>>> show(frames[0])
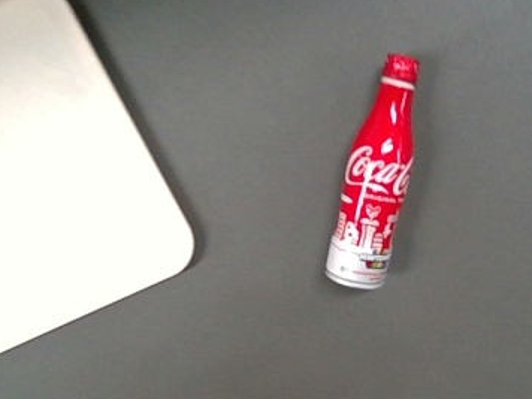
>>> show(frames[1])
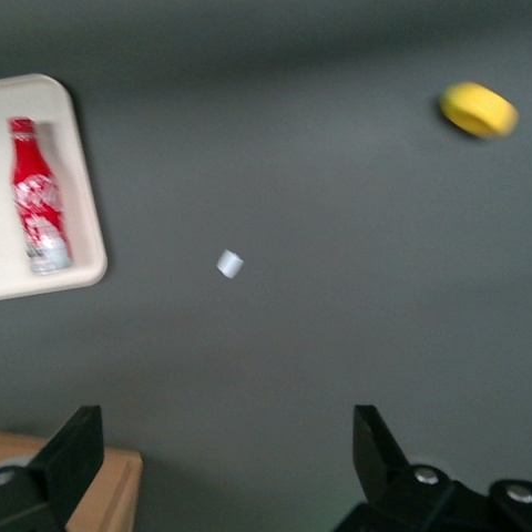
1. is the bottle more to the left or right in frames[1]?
Left.
